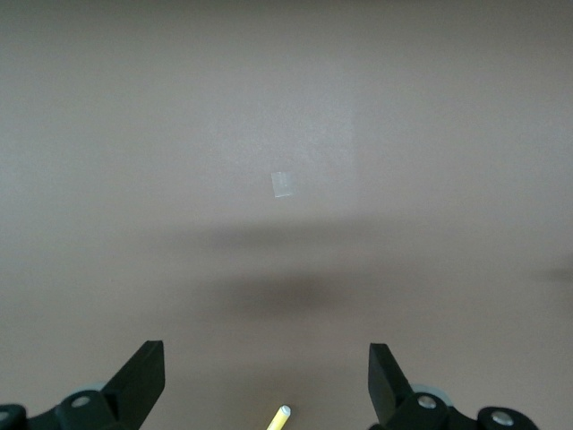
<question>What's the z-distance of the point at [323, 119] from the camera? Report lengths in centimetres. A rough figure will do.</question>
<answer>42cm</answer>
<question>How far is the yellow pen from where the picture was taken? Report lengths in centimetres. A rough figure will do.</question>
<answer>46cm</answer>
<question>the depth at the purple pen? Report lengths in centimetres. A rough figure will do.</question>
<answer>There isn't a purple pen in this view.</answer>
